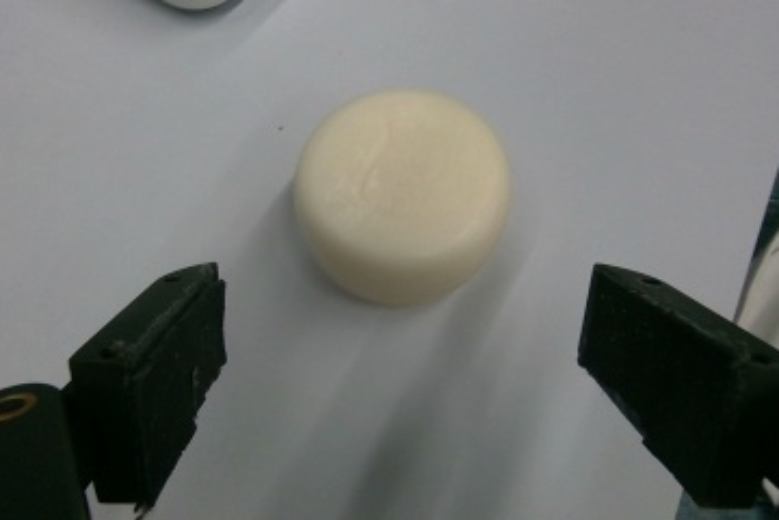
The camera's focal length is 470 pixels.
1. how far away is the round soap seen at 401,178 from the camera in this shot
13.4 cm
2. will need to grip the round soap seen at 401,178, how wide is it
6.1 cm
